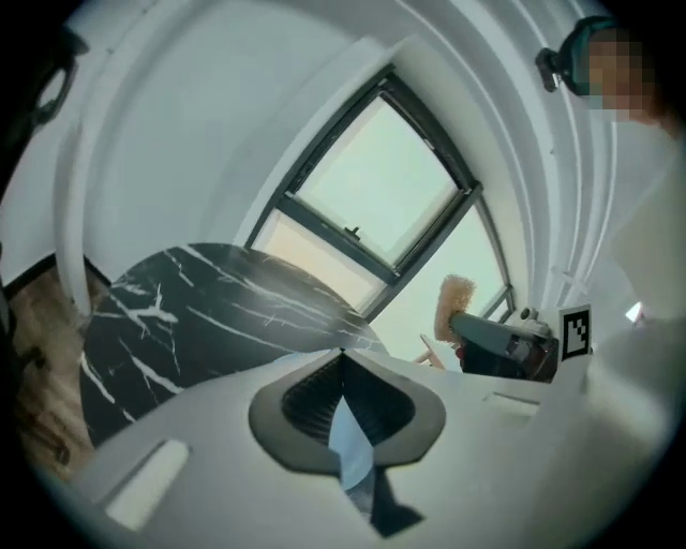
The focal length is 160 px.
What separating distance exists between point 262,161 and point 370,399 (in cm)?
58.1

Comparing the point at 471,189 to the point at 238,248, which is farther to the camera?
the point at 471,189

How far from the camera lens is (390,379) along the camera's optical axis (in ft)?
0.230

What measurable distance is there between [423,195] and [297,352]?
1.079m

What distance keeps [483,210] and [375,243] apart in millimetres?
971

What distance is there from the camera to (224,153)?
1.217 ft

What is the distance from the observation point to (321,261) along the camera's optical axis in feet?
3.233

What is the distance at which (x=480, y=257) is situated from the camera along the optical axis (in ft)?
4.245

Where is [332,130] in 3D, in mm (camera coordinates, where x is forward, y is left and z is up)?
(609, 43, 655)

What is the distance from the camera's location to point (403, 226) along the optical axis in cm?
100.2

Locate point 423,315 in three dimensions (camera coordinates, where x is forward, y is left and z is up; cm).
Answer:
(144.9, -79.2, -42.7)

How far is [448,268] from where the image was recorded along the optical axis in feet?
4.060

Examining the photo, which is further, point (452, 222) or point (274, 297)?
point (452, 222)

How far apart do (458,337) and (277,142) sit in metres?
0.614

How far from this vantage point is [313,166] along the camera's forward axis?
688 millimetres

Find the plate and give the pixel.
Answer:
(349, 439)

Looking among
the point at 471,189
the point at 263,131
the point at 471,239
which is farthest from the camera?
the point at 471,239

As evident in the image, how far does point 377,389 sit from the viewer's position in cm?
7.4
